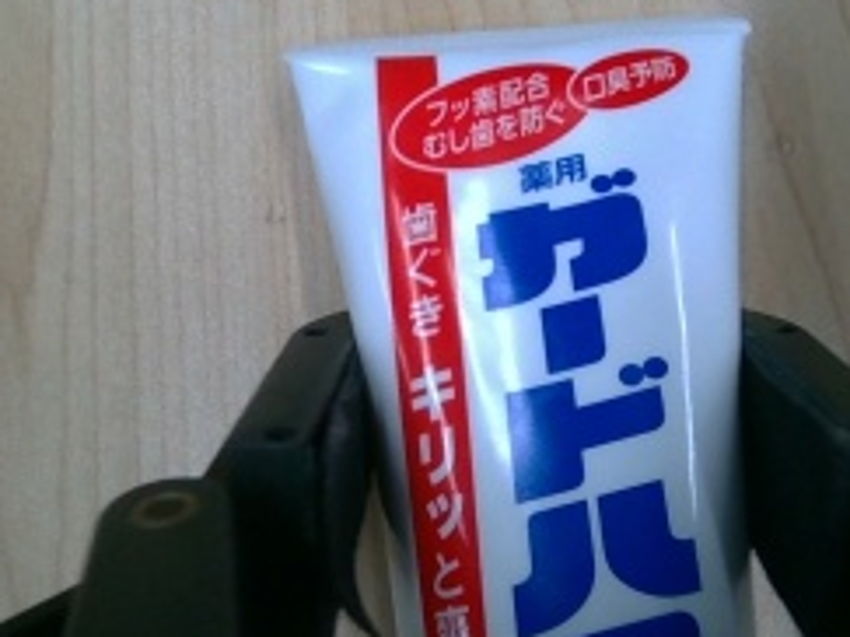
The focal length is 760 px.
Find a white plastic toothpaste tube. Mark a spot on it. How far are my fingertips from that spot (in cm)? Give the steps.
Where the fingertips would meet: at (541, 355), depth ≈ 11.2 cm
White plastic toothpaste tube: at (526, 152), depth ≈ 7.3 cm
Forward = object depth - fingertip depth = 7.3 - 11.2 = -3.9 cm
Right of the fingertips ≈ -0.5 cm
Down from the fingertips ≈ -2.2 cm
Distance = √(forward² + right² + down²) = √((-3.9)² + (-0.5)² + (-2.2)²) = 4.5 cm
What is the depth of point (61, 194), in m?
0.11
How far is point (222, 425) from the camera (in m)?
0.11
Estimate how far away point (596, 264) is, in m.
0.07
